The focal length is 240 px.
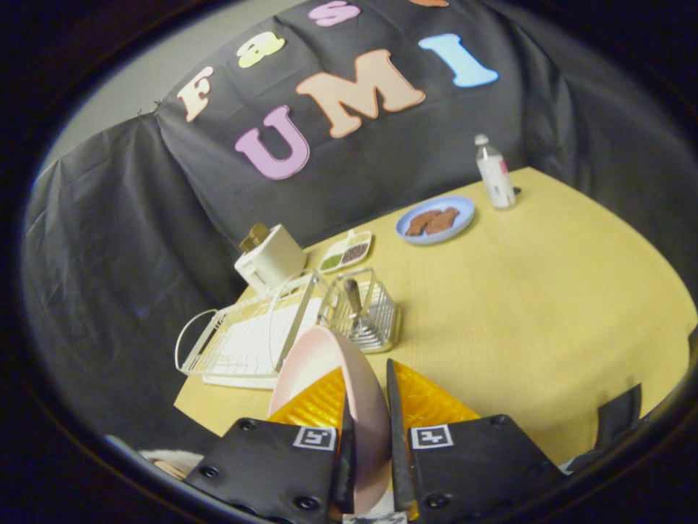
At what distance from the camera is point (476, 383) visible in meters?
0.21

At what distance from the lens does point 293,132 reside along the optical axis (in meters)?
0.71

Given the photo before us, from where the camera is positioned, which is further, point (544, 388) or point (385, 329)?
point (385, 329)

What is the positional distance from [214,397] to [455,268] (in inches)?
24.51

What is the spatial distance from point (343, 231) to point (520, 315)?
759 mm

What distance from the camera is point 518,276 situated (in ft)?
1.01

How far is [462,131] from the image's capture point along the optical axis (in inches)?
23.25

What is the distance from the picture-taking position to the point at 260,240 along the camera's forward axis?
654mm

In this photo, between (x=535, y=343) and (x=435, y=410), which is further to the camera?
(x=535, y=343)

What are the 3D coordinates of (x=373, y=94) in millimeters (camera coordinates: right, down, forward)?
(55, -620, 583)

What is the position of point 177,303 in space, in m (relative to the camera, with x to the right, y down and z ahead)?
(-0.673, 0.169, 0.736)

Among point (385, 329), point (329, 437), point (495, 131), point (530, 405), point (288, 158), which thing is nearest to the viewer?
point (329, 437)

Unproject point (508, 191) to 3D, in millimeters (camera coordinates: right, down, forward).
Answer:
(342, -185, 415)

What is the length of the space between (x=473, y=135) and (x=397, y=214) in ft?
1.35

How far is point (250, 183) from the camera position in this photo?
2.837 ft

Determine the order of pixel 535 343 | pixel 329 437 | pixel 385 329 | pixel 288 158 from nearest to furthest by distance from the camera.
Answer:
pixel 329 437 < pixel 535 343 < pixel 385 329 < pixel 288 158

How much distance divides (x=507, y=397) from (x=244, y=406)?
439 millimetres

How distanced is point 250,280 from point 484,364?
597 millimetres

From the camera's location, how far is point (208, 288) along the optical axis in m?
0.88

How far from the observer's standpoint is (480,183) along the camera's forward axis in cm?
68.2

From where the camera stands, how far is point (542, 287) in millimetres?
263

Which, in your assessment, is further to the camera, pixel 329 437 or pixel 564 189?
pixel 564 189

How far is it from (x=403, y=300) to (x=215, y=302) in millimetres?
833
